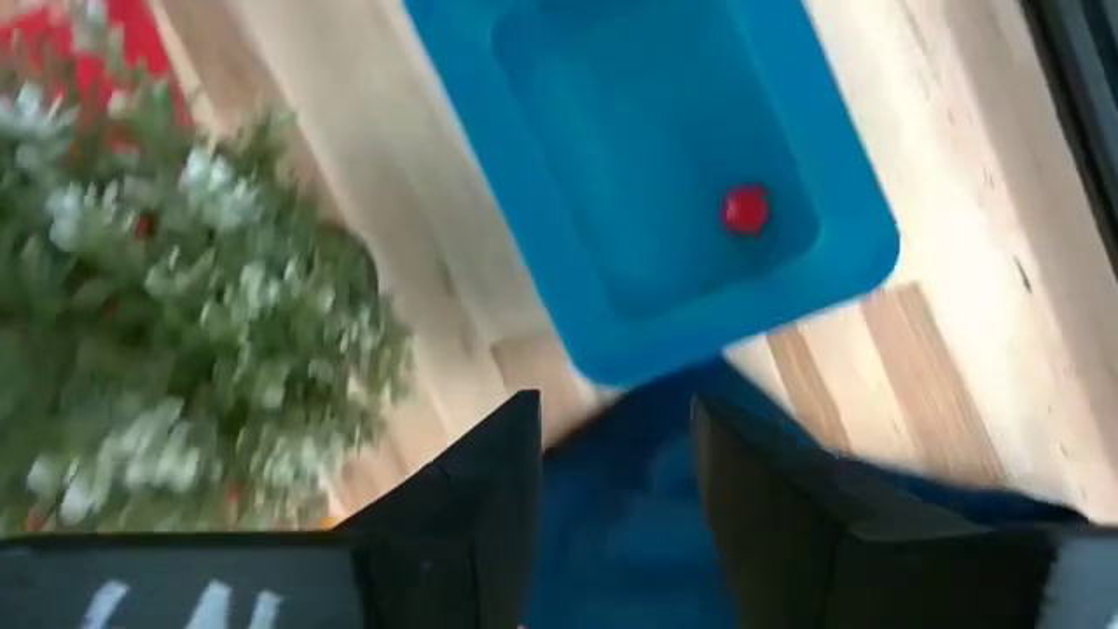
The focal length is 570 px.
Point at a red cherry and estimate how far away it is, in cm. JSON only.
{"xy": [746, 200], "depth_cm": 25.2}
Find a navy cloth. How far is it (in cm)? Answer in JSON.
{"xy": [626, 573], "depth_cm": 30.2}
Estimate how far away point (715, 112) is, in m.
0.257
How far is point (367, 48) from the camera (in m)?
0.284
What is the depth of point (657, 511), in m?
0.268
